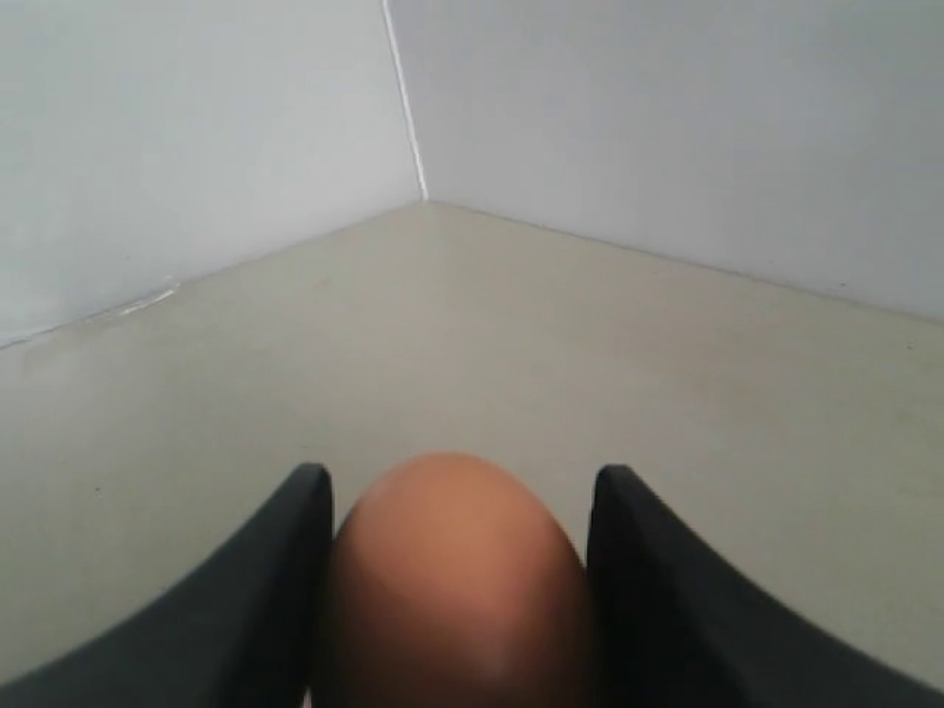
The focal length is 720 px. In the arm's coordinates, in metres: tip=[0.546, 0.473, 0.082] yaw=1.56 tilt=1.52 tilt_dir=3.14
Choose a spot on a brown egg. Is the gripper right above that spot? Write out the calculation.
Brown egg: pixel (460, 601)
Spot straight below the gripper: (466, 516)
Gap right in the image: about 0.001 m
Gap up in the image: about -0.029 m
Image right, in the arm's axes = (cos(yaw), sin(yaw)) = (cos(1.56), sin(1.56)) = (0.011, 1.000)
Image up, in the arm's axes = (-sin(yaw), cos(yaw)) = (-1.000, 0.011)
Move = gap right * image right + gap up * image up = 0.001 * (0.011, 1.000) + (-0.029) * (-1.000, 0.011) = (0.029, 0.001) m
Target = tip + move = (0.546, 0.473) + (0.029, 0.001) = (0.575, 0.474) m
Length of the move = sqrt(0.029^2 + 0.001^2) = 0.029 m
Lined up (within 0.02 m)? 0.029 >= 0.02, so no
